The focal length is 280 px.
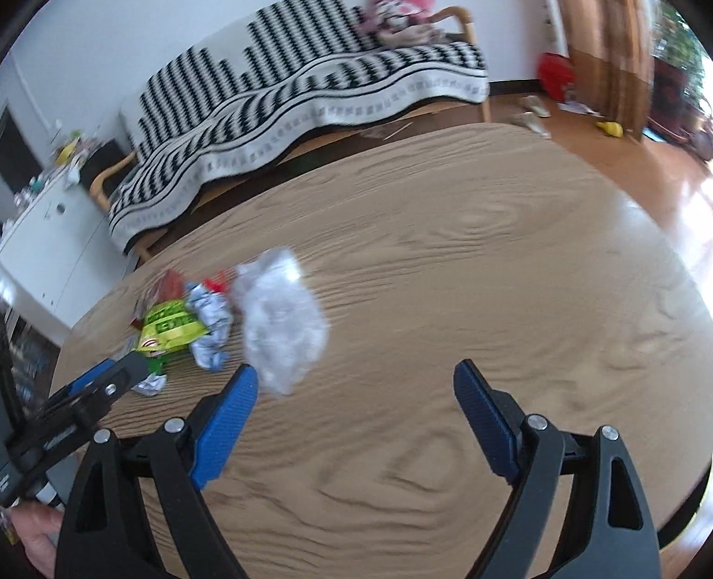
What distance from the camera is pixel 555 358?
15.4 centimetres

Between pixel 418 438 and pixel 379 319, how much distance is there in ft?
0.308

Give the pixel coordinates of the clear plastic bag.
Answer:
[282, 322]

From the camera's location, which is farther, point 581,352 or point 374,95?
point 374,95

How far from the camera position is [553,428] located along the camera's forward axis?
6.2 cm

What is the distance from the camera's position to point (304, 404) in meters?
0.193

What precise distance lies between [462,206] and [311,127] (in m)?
0.731

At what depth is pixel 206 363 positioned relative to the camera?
8.71 inches

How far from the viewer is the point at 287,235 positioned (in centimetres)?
31.5

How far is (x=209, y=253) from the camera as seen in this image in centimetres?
35.4

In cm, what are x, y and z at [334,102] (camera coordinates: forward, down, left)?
(74.0, -58.1, 6.8)

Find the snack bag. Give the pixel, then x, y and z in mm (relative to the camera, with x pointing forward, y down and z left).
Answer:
(171,332), at (219, 39, 171)

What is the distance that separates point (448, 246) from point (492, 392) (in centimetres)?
17.1

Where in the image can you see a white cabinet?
(47, 235)

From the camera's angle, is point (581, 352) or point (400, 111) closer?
point (581, 352)

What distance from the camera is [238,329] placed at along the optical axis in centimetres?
25.5

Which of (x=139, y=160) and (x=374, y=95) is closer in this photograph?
(x=374, y=95)

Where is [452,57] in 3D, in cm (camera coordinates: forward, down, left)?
(66.4, -77.2, -31.9)

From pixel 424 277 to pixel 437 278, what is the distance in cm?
1.2

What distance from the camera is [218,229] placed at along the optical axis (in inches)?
15.11
